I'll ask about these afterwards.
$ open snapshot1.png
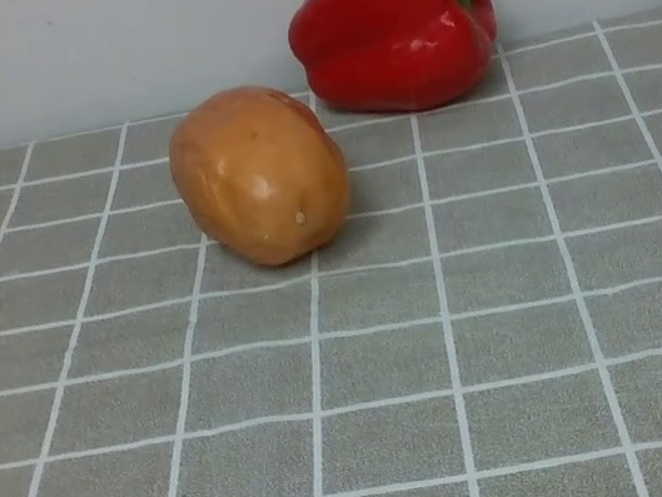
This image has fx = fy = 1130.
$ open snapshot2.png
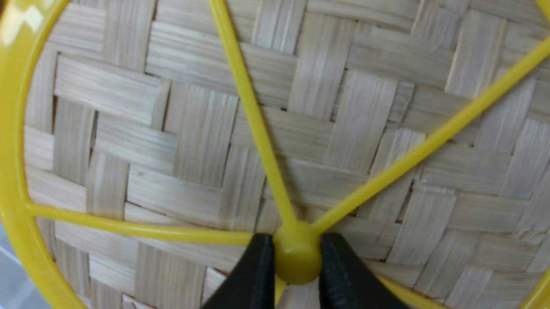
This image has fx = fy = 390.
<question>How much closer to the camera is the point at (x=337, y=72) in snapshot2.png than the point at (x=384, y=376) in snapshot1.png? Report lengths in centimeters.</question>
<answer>24.9 centimetres</answer>
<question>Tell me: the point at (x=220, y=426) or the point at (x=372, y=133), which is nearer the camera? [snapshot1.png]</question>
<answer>the point at (x=220, y=426)</answer>
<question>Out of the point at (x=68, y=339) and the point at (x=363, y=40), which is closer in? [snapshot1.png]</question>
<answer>the point at (x=68, y=339)</answer>
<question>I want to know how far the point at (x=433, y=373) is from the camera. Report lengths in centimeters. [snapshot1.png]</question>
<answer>about 36.0 centimetres</answer>
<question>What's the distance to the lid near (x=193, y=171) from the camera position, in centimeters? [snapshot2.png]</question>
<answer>about 12.5 centimetres</answer>
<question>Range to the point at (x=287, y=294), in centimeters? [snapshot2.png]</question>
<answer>about 13.3 centimetres</answer>
